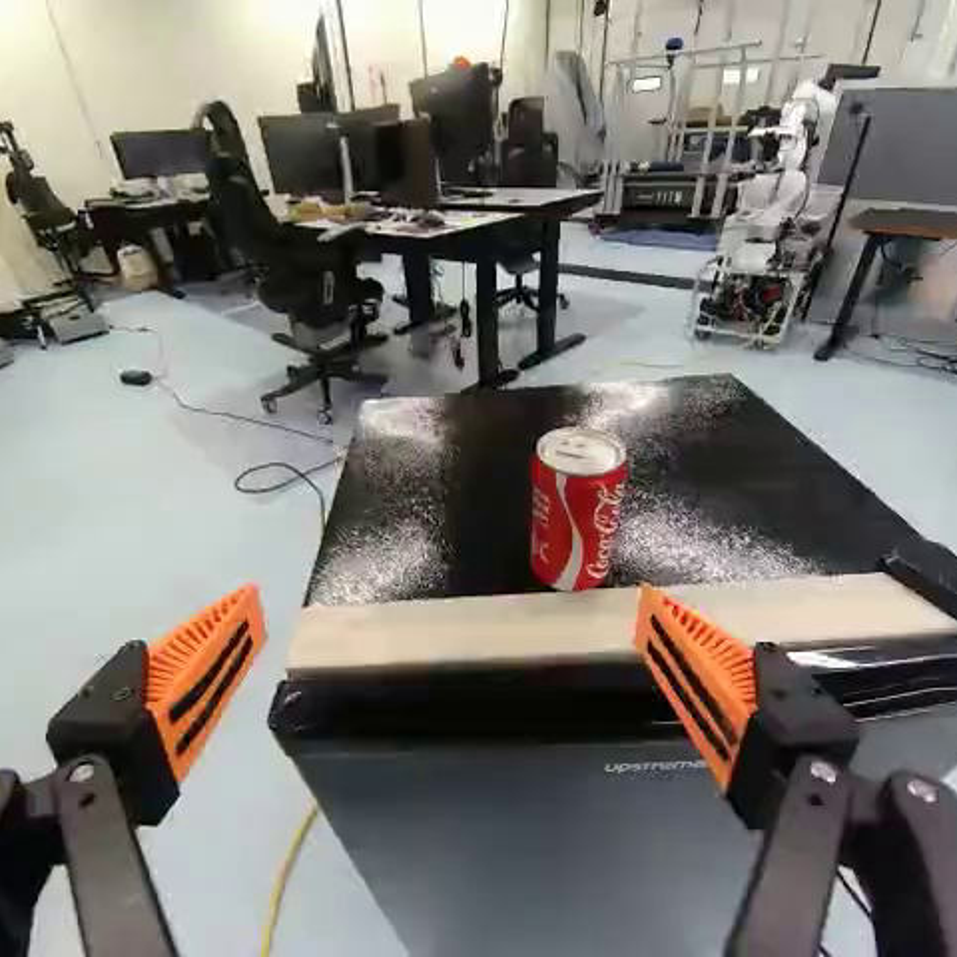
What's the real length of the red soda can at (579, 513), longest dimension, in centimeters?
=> 11.3cm
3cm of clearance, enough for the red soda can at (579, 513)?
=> no
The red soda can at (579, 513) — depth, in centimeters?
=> 29.6cm
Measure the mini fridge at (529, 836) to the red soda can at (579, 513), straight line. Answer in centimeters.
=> 26.7cm
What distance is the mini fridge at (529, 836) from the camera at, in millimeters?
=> 371mm
